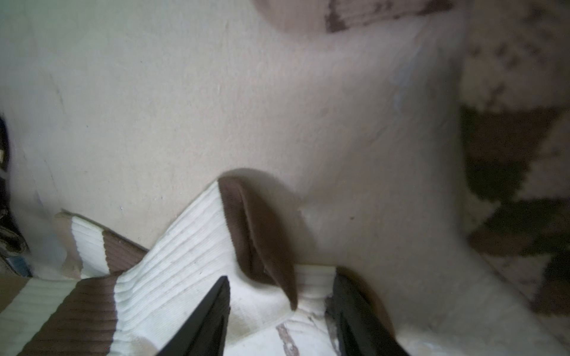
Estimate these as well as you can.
How far back from the lens is pixel (x=89, y=132) (m)? Answer: 0.146
Could you figure out which of pixel (x=299, y=196) and pixel (x=438, y=93) is farther away? Answer: pixel (x=299, y=196)
Pixel (x=202, y=336) from pixel (x=89, y=132), distance (m)? Answer: 0.160
Say the depth of pixel (x=313, y=41). I need it in m. Answer: 0.076
For this image, determine the depth of pixel (x=202, y=336). I need it in m. Answer: 0.065
Estimate the distance between the camera and pixel (x=408, y=82). I need it in m. Answer: 0.069
How far is pixel (x=340, y=259) from me, looking through this camera (m)? Answer: 0.095
